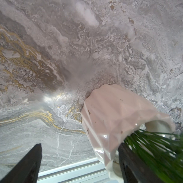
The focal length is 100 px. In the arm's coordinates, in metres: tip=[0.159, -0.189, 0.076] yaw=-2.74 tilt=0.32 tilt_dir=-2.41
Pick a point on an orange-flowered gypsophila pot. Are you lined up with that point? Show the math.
Orange-flowered gypsophila pot: pixel (114, 114)
Where the gripper would land: (67, 109)
Error right in the picture ≈ 0.039 m
Error up in the picture ≈ 0.022 m (measured parallel to the ground, though from here the point appears below the landing spot)
Picture right, in the arm's axes = (cos(yaw), sin(yaw)) = (cos(-2.74), sin(-2.74)) = (-0.920, -0.391)
Picture up, in the arm's axes = (-sin(yaw), cos(yaw)) = (0.391, -0.920)
Move = error right · picture right + error up · picture up = 0.039 · (-0.920, -0.391) + 0.022 · (0.391, -0.920) = (-0.027, -0.035) m
Target = tip + move = (0.159, -0.189) + (-0.027, -0.035) = (0.132, -0.224) m
Length of the move = √((-0.027)² + (-0.035)²) = 0.044 m
Lined up (within 0.02 m)? 0.044 ≥ 0.02, so no
